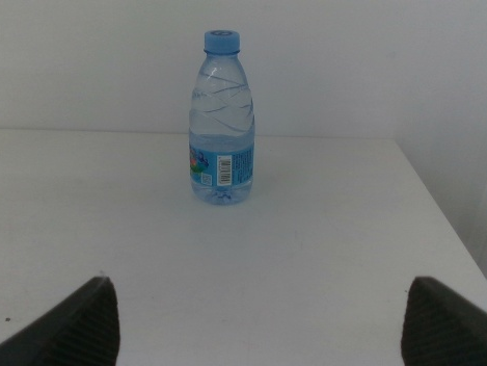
Question: Tell me the along-axis distance from the gripper's tips to the bottle at pixel (221,130). Measure in inches.
Answer: 13.2

Question: Where does the bottle at pixel (221,130) sit, left or right, with respect to the gripper?
Answer: left

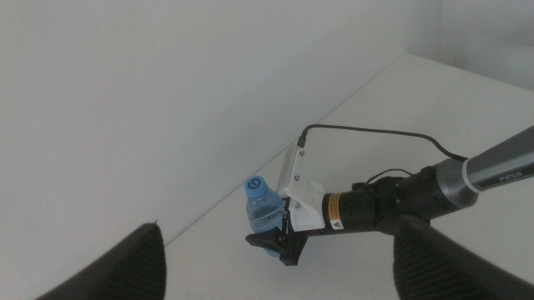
Question: Tell me the along-axis distance from the gripper's tips to the bottle. Measure in inches.
Answer: 14.5

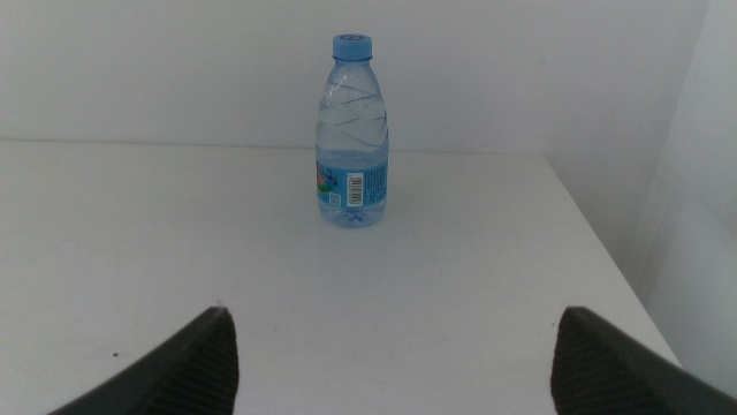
Question: Tell me the along-axis distance from the gripper's tips to the bottle. Measure in inches.
Answer: 13.2

